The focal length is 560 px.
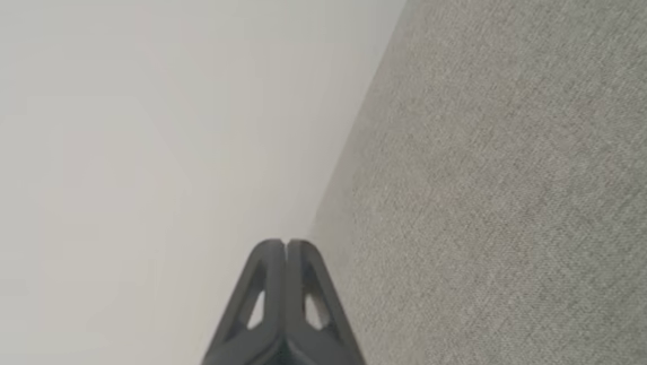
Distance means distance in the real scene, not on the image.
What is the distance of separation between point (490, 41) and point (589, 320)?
0.13 m

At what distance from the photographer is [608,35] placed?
0.19 m

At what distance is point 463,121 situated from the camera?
0.851 feet

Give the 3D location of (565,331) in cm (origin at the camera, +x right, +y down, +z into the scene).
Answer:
(7.5, 4.7, 18.3)

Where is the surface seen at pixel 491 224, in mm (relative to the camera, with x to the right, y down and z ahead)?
(65, 16, 226)

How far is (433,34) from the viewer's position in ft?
1.01

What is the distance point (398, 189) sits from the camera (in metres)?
0.31

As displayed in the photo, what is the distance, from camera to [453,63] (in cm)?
28.0

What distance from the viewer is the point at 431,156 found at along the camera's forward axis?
27.9 centimetres

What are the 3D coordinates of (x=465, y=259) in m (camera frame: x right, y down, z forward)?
(0.057, 0.032, 0.237)

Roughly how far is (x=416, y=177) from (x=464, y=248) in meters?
0.06

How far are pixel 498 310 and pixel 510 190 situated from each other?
45mm

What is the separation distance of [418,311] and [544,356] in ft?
0.26

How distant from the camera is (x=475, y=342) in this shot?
0.723 feet

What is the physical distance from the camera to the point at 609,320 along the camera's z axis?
170 mm

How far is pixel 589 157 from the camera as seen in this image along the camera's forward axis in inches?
7.37
